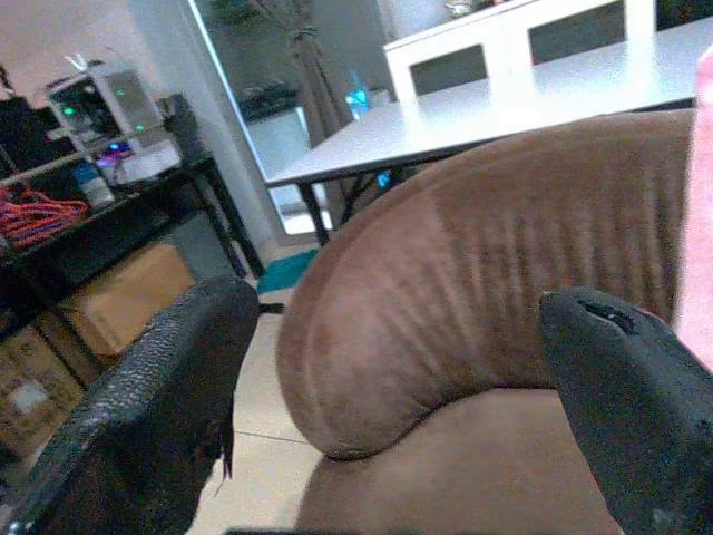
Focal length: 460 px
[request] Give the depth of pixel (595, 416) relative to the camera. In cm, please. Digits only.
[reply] 8.1
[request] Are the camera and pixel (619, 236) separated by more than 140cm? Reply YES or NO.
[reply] NO.
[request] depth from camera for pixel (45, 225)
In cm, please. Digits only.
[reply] 136.6
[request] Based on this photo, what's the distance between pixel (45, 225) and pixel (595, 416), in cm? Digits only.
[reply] 164.3
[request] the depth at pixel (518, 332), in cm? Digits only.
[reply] 69.0
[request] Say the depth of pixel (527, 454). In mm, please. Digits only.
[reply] 611
